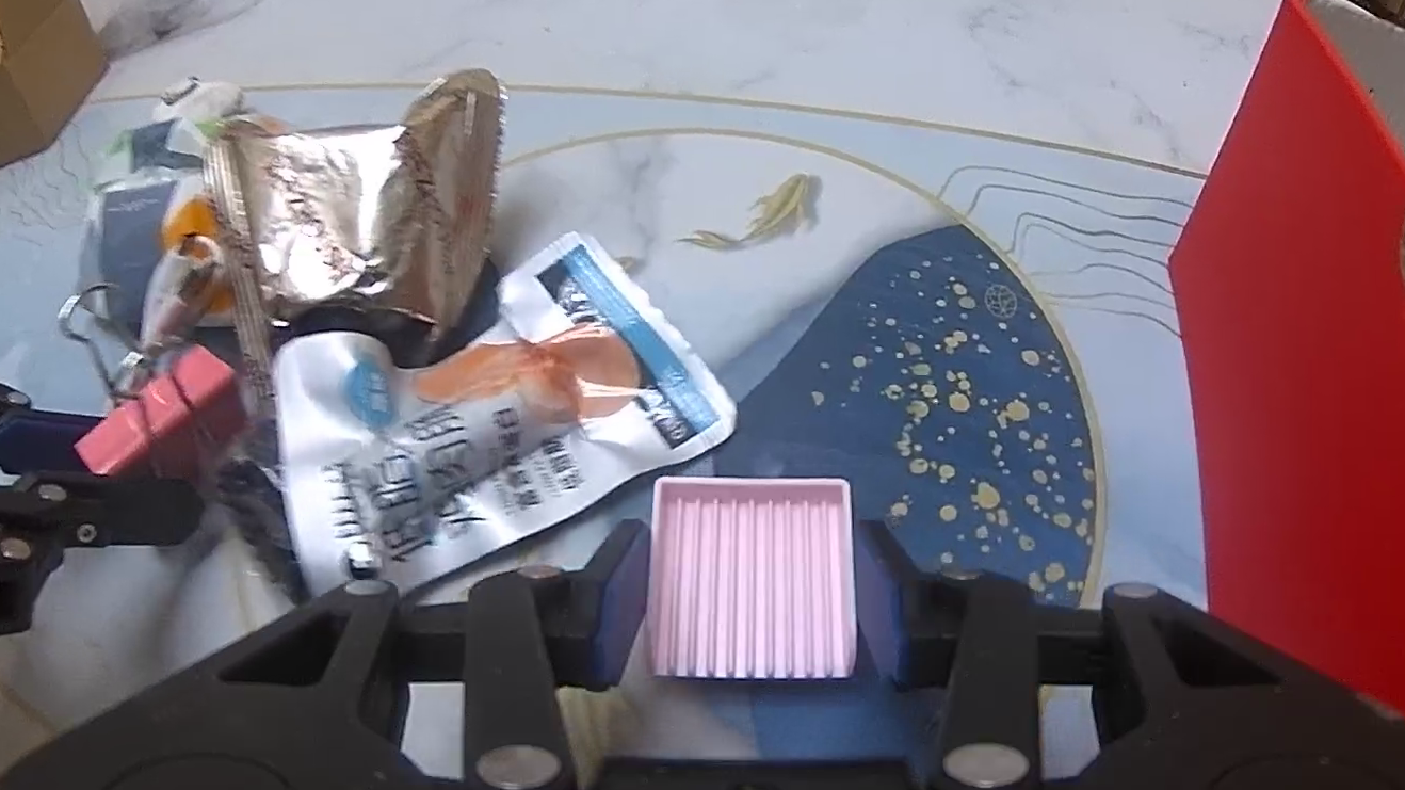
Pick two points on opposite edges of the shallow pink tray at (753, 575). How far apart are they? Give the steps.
Real size ≈ 3.9 cm
Edges: (751, 680), (754, 478)
Size in pixels = √((754 − 751)² + (680 − 478)²) = 202 px
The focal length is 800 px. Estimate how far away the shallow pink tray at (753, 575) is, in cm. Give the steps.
Depth = focal length × real size / size in pixels = 800 × 3.9 / 202 = 15.4 cm
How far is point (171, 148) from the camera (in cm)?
20.2
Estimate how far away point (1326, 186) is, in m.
0.144
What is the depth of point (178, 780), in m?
0.043
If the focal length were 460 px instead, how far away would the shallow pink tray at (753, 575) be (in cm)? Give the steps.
Depth = focal length × real size / size in pixels = 460 × 3.9 / 202 = 8.9 cm
